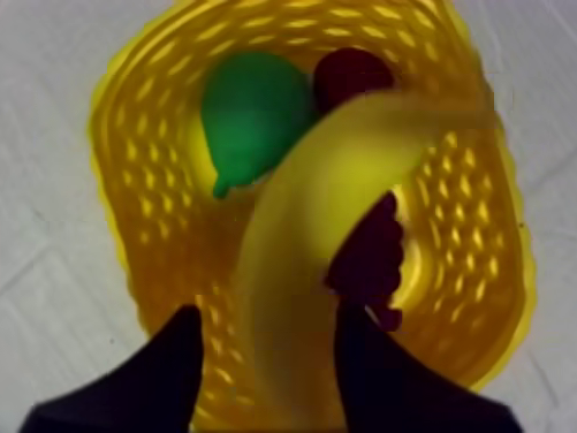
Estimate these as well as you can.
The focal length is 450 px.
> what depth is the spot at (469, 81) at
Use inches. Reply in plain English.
In camera coordinates, the spot at (469, 81) has a depth of 7.8 inches.
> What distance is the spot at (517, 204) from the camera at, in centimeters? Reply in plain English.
The spot at (517, 204) appears at a camera distance of 18.4 centimeters.
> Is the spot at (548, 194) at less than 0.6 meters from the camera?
Yes
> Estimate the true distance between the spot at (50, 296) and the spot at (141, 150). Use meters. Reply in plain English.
The direct distance between the spot at (50, 296) and the spot at (141, 150) works out to 0.165 meters.
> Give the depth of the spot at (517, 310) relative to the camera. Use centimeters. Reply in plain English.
The distance from the camera to the spot at (517, 310) is 18.9 centimeters.
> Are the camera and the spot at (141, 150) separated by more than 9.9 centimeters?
Yes
